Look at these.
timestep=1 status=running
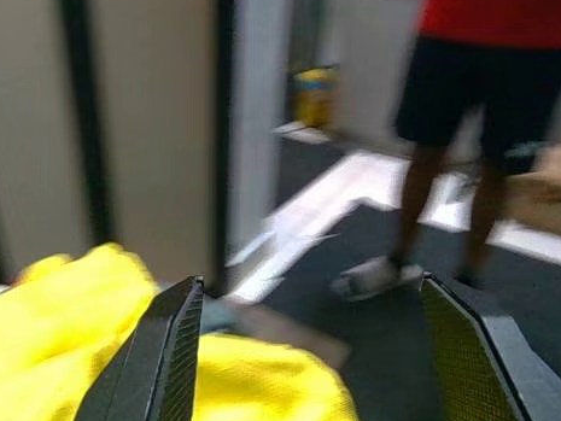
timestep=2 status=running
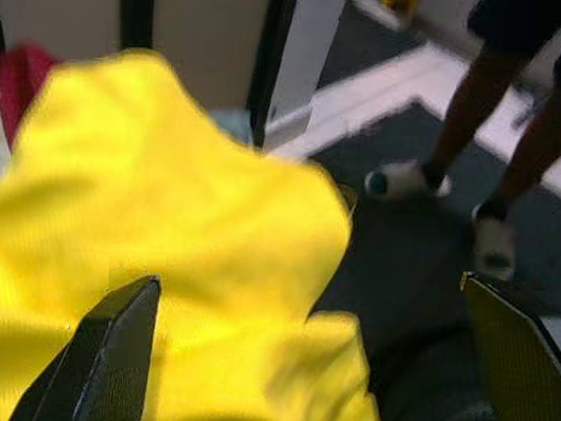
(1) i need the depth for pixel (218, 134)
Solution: Approximately 21 centimeters
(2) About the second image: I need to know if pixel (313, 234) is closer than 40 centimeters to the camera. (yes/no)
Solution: Yes
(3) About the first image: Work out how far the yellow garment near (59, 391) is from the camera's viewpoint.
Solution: Approximately 15 centimeters
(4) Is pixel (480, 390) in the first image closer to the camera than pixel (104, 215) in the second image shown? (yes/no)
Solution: Yes
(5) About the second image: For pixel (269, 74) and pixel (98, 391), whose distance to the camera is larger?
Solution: Pixel (269, 74)
